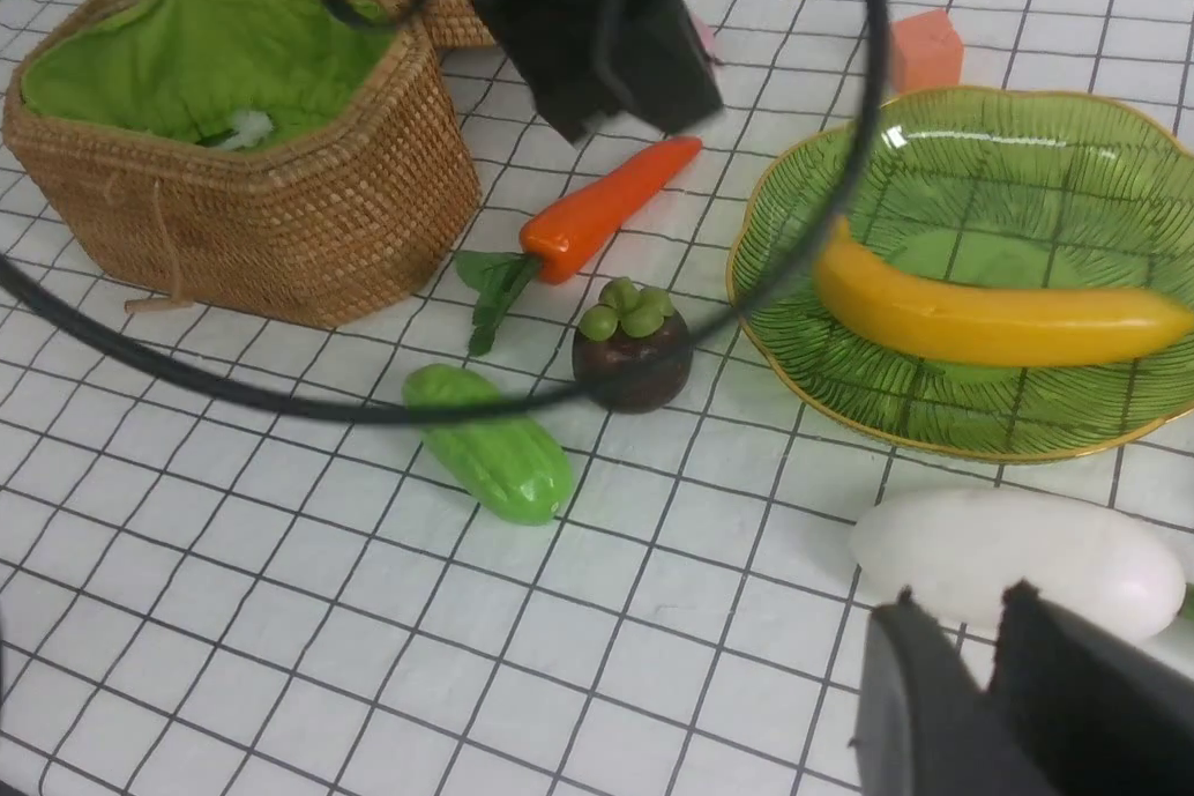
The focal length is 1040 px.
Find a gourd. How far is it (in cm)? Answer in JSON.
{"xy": [501, 456], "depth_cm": 51.0}
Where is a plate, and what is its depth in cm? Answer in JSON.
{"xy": [1030, 191], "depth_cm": 58.3}
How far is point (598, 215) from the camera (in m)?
0.613
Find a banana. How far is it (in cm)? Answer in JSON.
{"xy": [953, 324], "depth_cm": 50.0}
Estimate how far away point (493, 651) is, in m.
0.497
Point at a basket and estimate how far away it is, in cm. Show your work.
Position in the image: (296, 231)
Endpoints: (2, 133), (478, 189)
Size in the image = √((478 - 2)² + (189 - 133)²) = 479 px
Real size ≈ 28.2 cm
Depth = focal length · real size / size in the image = 1040 · 28.2 / 479 = 61.2 cm
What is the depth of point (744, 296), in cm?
54.8
